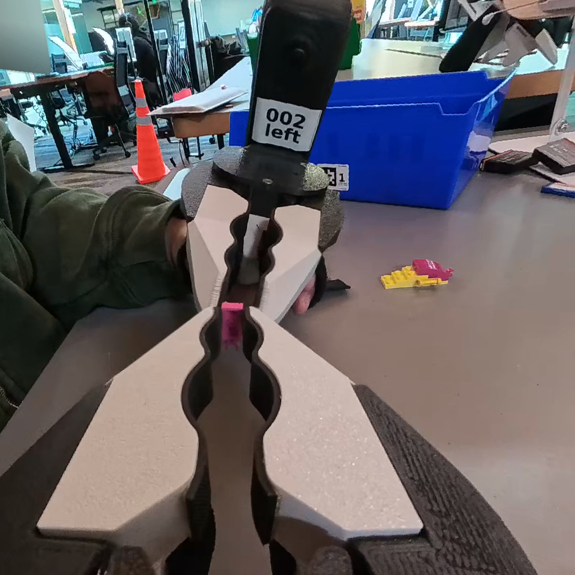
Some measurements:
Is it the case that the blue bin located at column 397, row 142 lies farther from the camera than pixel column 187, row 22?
No
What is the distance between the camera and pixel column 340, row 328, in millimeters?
293 millimeters
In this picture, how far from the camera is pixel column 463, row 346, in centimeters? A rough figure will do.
27 centimeters
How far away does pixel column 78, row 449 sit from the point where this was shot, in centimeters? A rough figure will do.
7 centimeters
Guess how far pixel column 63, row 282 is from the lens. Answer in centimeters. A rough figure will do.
32 centimeters
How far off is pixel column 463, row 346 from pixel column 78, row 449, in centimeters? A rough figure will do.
25 centimeters
